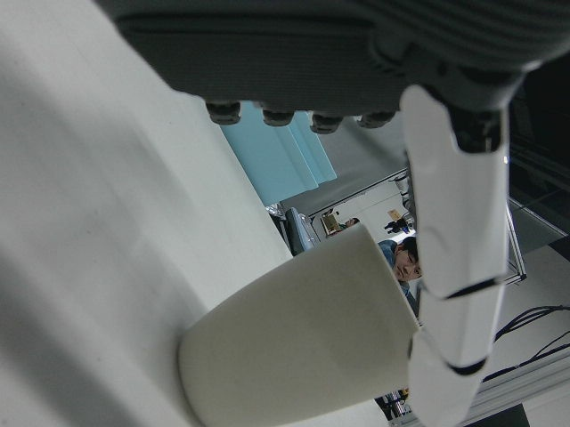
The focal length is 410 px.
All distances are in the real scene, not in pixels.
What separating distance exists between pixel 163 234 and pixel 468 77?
8.18 inches

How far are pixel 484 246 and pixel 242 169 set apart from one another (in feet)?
1.732

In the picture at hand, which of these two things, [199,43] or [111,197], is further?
[111,197]

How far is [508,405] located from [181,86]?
94.2 cm

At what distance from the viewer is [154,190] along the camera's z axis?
0.861ft

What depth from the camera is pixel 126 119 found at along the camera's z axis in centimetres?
27.1

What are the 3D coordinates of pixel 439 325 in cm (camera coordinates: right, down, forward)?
(3.8, 2.8, 10.1)

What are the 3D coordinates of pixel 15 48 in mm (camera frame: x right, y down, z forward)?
(-123, -74, 186)

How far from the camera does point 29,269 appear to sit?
136mm

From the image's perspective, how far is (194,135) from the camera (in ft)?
1.390

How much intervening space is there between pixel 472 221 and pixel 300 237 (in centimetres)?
75.2

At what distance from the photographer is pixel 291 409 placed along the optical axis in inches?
6.87

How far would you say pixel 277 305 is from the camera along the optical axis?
17.6cm

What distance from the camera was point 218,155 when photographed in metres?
0.487

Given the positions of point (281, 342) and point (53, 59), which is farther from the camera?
point (53, 59)

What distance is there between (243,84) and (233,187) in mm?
400

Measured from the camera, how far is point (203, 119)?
502 mm

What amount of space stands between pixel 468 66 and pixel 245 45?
4.0 centimetres

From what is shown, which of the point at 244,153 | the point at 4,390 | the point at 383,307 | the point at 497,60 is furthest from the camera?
the point at 244,153

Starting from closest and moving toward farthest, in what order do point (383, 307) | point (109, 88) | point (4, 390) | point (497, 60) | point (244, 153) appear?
point (497, 60)
point (4, 390)
point (383, 307)
point (109, 88)
point (244, 153)

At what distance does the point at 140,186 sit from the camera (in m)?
0.245

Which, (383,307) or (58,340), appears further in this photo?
(383,307)

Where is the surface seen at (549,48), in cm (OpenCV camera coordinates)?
(4.0, -2.5, 6.2)
